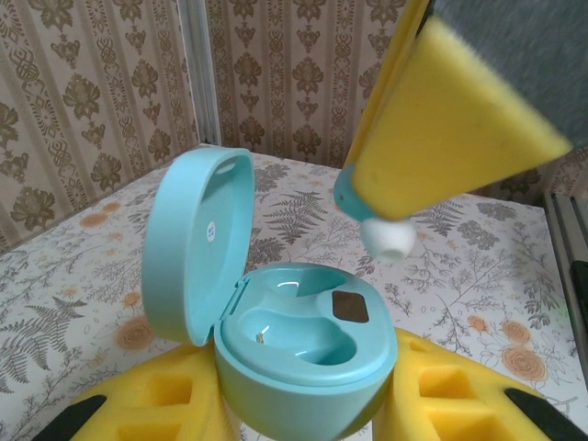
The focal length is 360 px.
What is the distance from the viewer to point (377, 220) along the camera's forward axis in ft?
0.285

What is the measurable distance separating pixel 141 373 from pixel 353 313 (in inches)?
1.81

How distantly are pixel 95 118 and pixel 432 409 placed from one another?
2.311 feet

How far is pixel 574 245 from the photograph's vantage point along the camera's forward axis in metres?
0.511

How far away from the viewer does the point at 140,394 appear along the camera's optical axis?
0.204 ft

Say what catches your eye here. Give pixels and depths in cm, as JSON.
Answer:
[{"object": "charging case", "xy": [308, 344], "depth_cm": 7.8}]

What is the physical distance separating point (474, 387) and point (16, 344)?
18.17 inches

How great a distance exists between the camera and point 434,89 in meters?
0.066

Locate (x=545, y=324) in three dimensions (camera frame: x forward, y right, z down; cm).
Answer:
(39.5, 27.7, 11.6)

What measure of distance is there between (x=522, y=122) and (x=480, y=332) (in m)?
0.386

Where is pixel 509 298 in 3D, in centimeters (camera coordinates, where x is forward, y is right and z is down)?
(42.8, 25.6, 9.3)

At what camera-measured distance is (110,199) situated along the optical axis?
2.032 feet

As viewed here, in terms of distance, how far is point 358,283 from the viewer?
0.100 m

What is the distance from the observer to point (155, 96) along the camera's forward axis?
2.391ft

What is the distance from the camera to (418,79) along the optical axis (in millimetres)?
67

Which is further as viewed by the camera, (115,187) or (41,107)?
(115,187)

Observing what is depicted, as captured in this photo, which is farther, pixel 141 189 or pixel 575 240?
pixel 141 189

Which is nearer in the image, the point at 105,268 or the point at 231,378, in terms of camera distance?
the point at 231,378
